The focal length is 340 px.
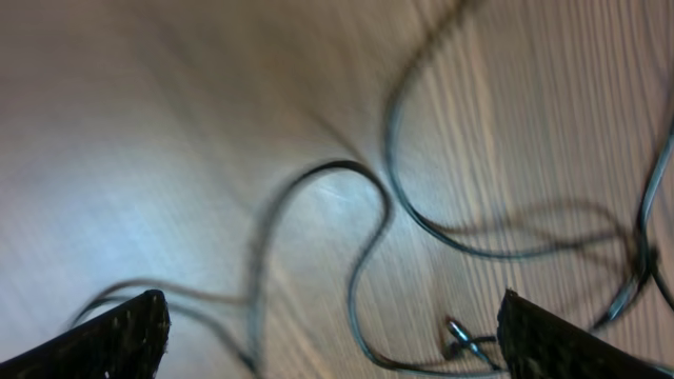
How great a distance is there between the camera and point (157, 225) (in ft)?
0.705

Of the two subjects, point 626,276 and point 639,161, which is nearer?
point 639,161

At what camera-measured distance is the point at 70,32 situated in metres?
0.180

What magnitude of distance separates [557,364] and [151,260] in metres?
0.225

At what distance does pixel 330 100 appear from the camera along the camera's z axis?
0.671 feet

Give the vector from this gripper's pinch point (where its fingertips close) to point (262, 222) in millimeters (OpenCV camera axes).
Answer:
(-48, -13, 126)

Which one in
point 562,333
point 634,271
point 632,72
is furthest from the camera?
point 634,271

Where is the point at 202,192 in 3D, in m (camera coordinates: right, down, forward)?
(-0.084, 0.001, 0.212)

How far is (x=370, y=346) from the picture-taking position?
0.260 m

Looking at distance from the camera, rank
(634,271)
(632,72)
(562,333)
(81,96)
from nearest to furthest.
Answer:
(562,333), (81,96), (632,72), (634,271)

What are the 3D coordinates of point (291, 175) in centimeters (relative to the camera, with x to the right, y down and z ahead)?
(-2.9, -0.9, 21.5)

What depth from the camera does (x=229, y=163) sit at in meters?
0.209

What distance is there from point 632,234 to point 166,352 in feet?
1.163

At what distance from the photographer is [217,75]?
0.636 ft

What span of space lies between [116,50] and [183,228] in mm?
109

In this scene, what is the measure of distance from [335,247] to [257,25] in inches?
5.67

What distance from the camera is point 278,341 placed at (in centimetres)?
25.0

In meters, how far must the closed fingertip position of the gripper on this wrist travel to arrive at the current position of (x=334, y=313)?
0.162

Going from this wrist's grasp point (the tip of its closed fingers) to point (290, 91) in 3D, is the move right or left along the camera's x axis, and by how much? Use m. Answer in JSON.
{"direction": "left", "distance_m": 0.027}

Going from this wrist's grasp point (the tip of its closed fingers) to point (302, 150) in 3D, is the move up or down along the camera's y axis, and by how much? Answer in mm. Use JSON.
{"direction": "up", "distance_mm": 58}

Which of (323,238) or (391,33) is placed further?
(323,238)

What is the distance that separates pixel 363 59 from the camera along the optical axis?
200mm

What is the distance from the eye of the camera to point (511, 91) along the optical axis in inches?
8.46

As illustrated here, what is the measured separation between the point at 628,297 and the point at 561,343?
282mm

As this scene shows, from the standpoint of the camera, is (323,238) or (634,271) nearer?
(323,238)

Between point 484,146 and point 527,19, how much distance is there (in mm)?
79

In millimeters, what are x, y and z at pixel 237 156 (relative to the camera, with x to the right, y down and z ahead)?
(-61, -20, 208)
